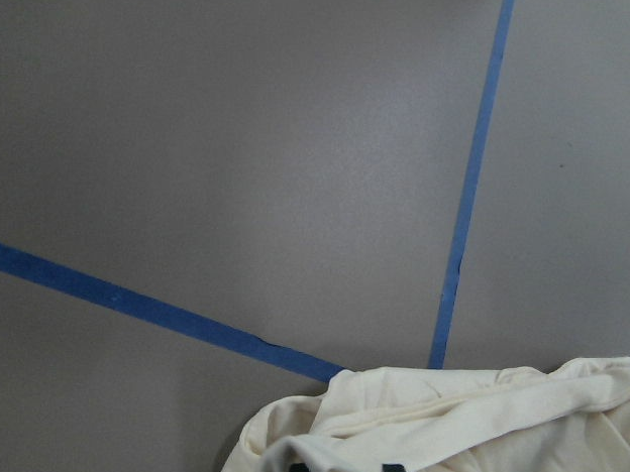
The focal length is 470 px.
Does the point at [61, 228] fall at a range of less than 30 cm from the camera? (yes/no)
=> Yes
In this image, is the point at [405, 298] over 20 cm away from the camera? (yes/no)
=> Yes
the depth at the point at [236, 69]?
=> 24.1 cm
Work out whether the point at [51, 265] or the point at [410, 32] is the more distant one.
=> The point at [410, 32]
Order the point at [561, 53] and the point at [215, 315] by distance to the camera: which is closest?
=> The point at [215, 315]
